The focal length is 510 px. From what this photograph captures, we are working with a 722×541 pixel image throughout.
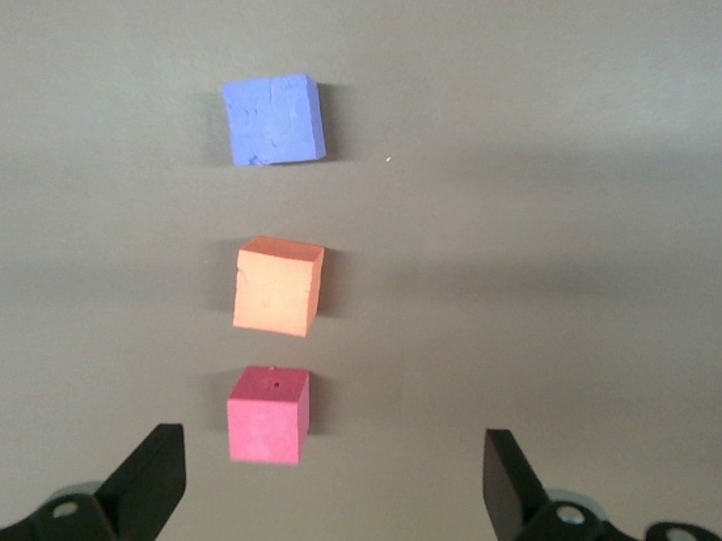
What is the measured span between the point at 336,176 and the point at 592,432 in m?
0.338

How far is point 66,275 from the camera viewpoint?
46.3cm

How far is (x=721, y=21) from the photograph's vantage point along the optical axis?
1.236ft

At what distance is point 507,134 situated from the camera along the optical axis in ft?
1.337

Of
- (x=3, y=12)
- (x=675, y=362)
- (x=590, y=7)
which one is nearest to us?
(x=590, y=7)

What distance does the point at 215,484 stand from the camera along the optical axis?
515 millimetres

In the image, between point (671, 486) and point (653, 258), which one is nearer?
point (653, 258)

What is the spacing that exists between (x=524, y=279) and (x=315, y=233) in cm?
18.6

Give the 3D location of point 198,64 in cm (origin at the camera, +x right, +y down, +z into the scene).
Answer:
(-13.1, -16.6, 40.7)

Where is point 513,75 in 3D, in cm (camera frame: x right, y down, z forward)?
(12.0, -15.4, 39.5)

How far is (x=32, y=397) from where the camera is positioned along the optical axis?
499 mm

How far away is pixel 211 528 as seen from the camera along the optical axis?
0.530 meters

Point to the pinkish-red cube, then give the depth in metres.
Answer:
(267,413), 0.426 metres

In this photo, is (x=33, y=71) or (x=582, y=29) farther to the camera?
(x=33, y=71)

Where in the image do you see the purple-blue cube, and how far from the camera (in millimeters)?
(275,121), 360 millimeters

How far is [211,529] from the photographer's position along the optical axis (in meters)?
0.531

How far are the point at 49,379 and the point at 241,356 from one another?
19.3 cm

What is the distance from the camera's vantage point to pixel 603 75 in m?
0.392

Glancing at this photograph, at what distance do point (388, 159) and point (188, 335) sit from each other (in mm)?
244

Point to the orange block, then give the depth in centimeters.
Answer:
[281,287], 39.4 centimeters
